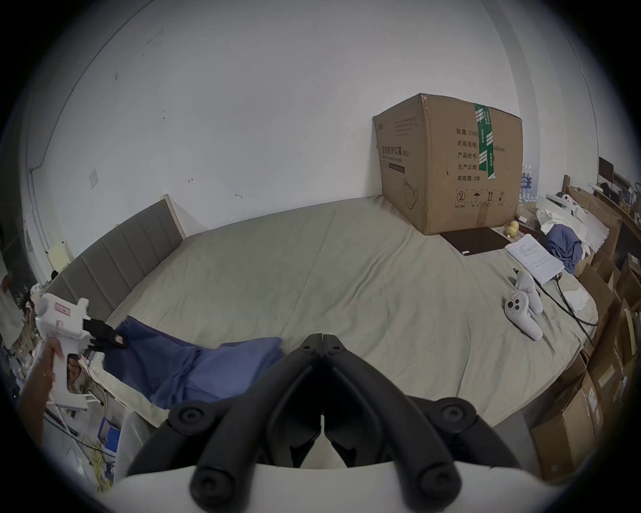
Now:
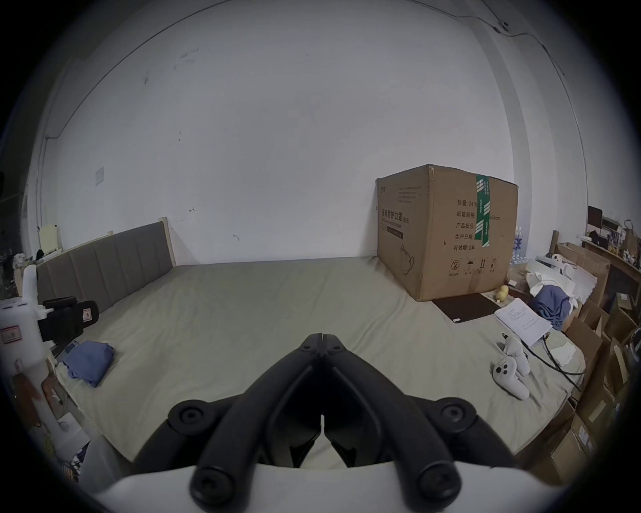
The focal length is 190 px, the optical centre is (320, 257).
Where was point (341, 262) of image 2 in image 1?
[346, 203]
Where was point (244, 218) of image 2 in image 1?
[243, 176]
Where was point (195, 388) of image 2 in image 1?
[213, 341]
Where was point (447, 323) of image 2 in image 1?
[456, 255]
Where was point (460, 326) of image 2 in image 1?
[469, 258]
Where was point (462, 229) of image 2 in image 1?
[465, 159]
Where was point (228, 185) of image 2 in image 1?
[221, 148]
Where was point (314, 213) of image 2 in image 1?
[313, 159]
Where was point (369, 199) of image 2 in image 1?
[367, 138]
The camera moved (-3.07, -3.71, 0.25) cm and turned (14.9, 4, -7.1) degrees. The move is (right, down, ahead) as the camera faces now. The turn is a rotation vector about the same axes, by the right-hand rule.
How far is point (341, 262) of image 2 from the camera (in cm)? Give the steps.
Same point in image 1: (346, 203)
Lens distortion: small
Without the rotation = (346, 203) rotated by (-14.9, -4, 7.1) degrees = (335, 257)
Disparity in x = 335 - 341 = -6 px, too small to triangulate
Estimated depth ≈ 111.8 cm
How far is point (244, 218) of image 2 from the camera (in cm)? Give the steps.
Same point in image 1: (243, 176)
Lens distortion: too large to triangulate
Estimated depth ≈ 115.4 cm
